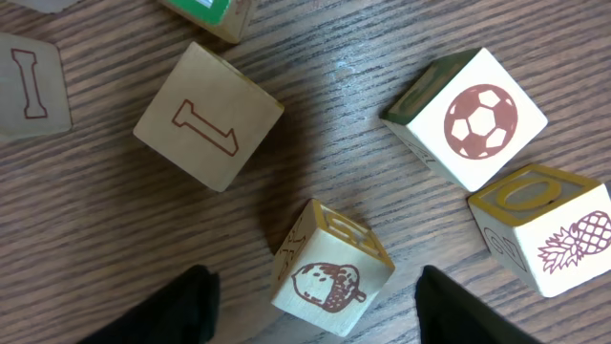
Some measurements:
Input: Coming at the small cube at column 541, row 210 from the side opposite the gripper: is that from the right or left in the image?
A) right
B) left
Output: A) right
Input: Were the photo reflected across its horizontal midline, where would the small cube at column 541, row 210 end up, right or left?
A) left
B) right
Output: B) right
